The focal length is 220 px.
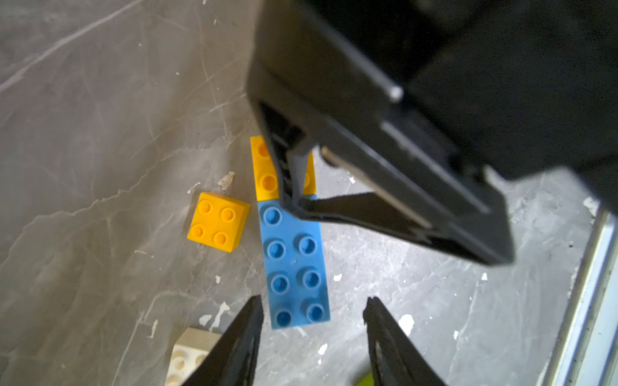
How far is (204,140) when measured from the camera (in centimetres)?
16.7

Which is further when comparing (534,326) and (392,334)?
(534,326)

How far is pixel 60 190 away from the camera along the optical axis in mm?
161

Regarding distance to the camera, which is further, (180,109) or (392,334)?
(180,109)

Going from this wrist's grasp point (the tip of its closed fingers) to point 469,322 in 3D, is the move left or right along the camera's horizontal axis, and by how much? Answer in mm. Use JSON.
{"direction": "right", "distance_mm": 131}

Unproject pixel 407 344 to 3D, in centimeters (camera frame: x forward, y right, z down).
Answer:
(6.8, 3.1, 4.6)

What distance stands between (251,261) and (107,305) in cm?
11.1

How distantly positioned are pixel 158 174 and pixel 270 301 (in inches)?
5.07

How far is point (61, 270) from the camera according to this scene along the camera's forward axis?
6.33 inches

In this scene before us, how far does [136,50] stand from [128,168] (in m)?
0.084

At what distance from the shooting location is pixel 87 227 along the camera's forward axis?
0.162 meters

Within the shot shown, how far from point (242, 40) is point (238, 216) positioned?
0.128m

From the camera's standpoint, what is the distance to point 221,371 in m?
0.058

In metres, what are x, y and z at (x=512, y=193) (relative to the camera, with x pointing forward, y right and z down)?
(0.179, 0.168, 0.004)

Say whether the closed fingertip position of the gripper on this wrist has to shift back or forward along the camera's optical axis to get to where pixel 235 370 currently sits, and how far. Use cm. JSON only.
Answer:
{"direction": "back", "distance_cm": 3.0}

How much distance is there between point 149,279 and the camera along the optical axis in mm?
164

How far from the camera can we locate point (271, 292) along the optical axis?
0.107m

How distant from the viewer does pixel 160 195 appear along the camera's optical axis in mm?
165

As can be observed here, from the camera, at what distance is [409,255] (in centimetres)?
17.4

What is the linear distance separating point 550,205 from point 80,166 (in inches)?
14.85

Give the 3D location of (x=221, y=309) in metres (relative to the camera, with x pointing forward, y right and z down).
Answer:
(0.167, -0.068, 0.088)

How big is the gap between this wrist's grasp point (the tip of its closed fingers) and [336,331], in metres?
0.096

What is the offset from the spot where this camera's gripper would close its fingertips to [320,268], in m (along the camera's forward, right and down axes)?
(0.015, 0.005, -0.012)

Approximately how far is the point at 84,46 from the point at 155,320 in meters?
0.203
